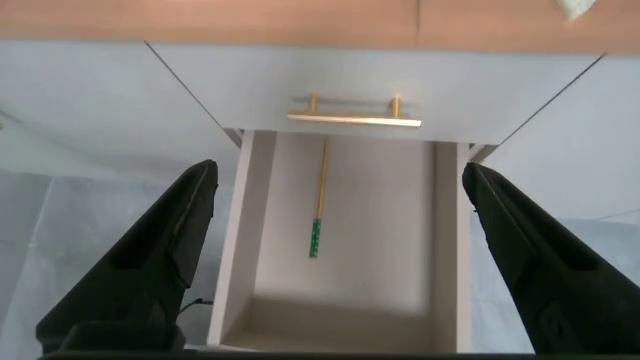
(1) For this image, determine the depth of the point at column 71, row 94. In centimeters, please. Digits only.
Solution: 42.9
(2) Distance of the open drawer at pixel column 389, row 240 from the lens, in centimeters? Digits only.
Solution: 62.6
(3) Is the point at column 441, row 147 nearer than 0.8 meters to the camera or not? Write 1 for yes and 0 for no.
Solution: 1
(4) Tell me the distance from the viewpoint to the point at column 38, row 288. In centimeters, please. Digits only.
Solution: 103.9
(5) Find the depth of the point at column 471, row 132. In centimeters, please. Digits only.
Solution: 42.0
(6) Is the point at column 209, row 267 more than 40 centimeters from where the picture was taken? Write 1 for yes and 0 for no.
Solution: 1
